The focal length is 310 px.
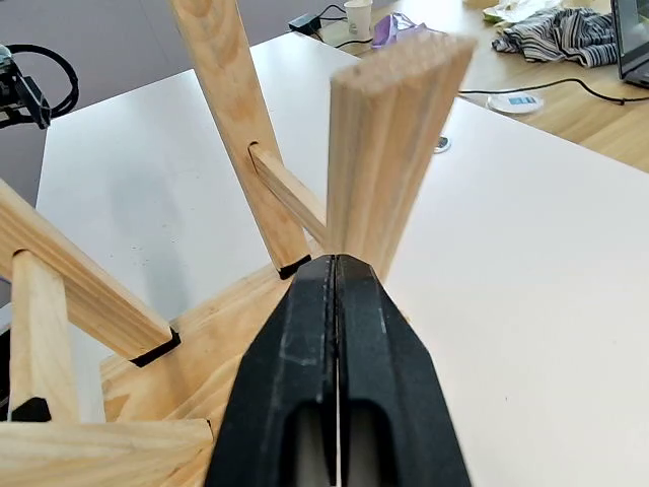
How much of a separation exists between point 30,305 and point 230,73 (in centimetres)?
16.0

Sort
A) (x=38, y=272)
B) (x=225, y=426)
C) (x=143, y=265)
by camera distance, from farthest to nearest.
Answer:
(x=143, y=265), (x=38, y=272), (x=225, y=426)

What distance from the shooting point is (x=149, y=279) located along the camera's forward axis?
37.0cm

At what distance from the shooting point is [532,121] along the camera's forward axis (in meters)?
0.484

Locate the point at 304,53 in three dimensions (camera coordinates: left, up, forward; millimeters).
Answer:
(73, 513, 800)

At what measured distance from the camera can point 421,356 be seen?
6.3 cm

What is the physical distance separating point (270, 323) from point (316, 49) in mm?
914

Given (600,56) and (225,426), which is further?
(600,56)

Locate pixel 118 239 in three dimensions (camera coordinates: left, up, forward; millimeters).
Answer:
(298, 16, 429)

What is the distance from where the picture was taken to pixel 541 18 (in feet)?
2.053

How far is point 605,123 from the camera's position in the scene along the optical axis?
455 millimetres

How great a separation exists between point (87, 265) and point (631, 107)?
72.1 cm

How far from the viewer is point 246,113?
186 millimetres

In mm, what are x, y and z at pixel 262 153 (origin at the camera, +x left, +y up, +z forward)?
(45, 62, 196)

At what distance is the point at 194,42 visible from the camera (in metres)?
0.163

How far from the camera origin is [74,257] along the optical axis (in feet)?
0.609

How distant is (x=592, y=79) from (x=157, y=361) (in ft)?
2.539

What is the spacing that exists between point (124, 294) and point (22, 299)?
65 mm

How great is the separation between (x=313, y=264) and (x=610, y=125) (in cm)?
58.8

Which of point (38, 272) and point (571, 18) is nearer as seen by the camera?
point (38, 272)

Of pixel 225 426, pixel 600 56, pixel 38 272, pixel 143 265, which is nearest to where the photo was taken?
pixel 225 426

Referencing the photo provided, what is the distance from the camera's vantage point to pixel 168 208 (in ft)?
1.497
